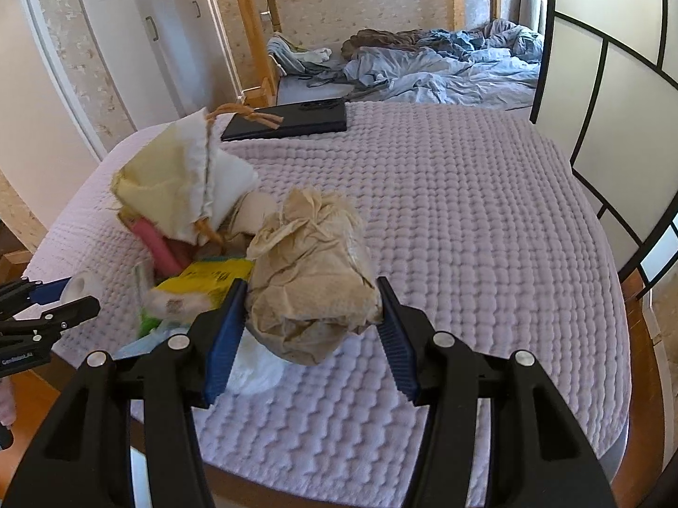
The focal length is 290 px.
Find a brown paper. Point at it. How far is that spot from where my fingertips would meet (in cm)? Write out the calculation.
Where the fingertips would meet: pixel (314, 297), depth ≈ 12.9 cm
Brown paper: pixel (314, 291), depth ≈ 9.5 cm
Forward = object depth - fingertip depth = 9.5 - 12.9 = -3.4 cm
Right of the fingertips ≈ 0.0 cm
Down from the fingertips ≈ -1.1 cm
Distance = sqrt(forward^2 + right^2 + down^2) = sqrt((-3.4)^2 + 0.0^2 + (-1.1)^2) = 3.6 cm
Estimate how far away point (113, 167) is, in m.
0.413
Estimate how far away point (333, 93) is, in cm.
134.5
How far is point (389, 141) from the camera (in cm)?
31.6
